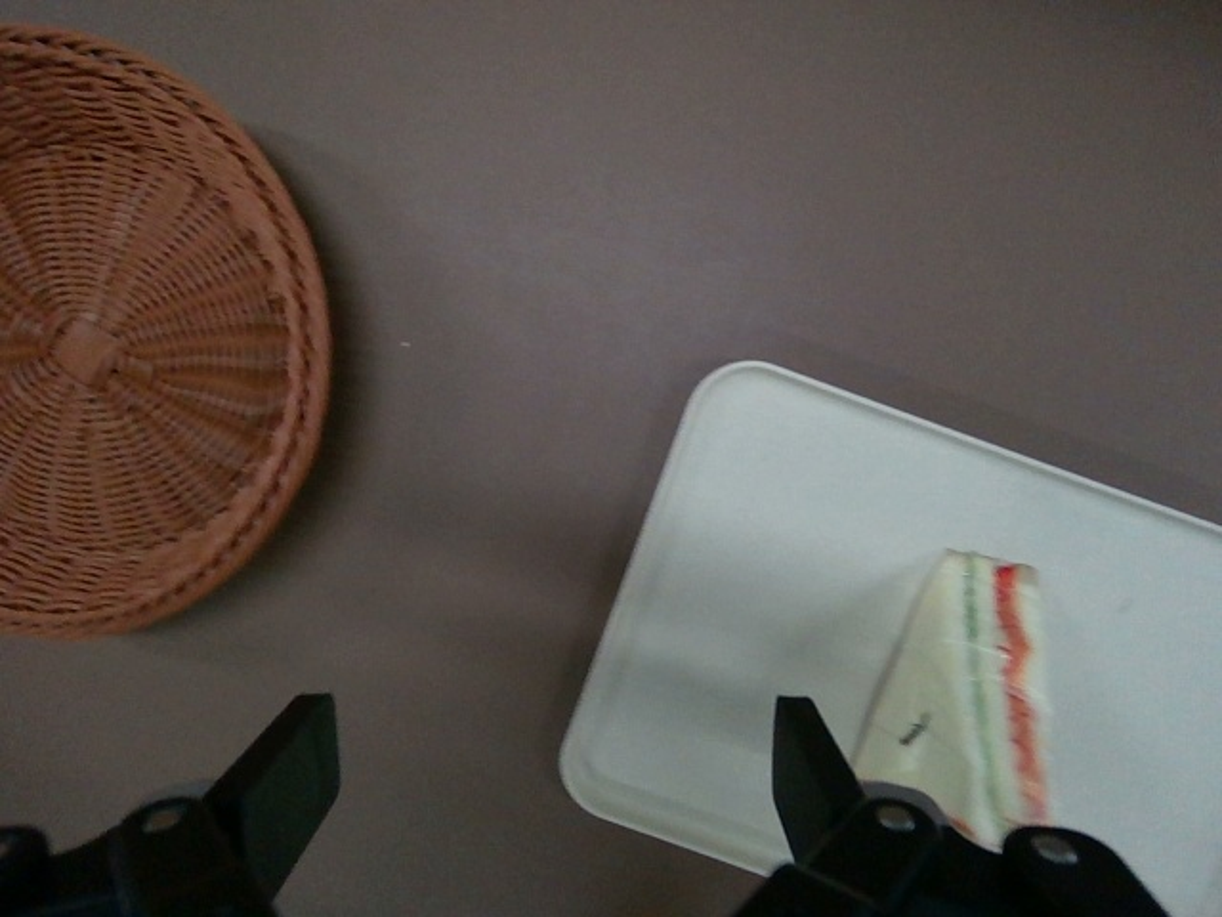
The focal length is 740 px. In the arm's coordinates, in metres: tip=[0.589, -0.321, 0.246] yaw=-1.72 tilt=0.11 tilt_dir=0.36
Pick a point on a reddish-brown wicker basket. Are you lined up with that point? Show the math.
Reddish-brown wicker basket: pixel (115, 383)
Where the gripper would land: (616, 534)
Gap right in the image ≈ -0.269 m
Gap up in the image ≈ 0.086 m
Image right, in the arm's axes = (cos(yaw), sin(yaw)) = (cos(-1.72), sin(-1.72)) = (-0.149, -0.989)
Image up, in the arm's axes = (-sin(yaw), cos(yaw)) = (0.989, -0.149)
Move = gap right · image right + gap up · image up = -0.269 · (-0.149, -0.989) + 0.086 · (0.989, -0.149) = (0.125, 0.253) m
Target = tip + move = (0.589, -0.321) + (0.125, 0.253) = (0.714, -0.068) m
Length of the move = √(0.125² + 0.253²) = 0.282 m
Lined up (within 0.02 m)? 0.282 ≥ 0.02, so no
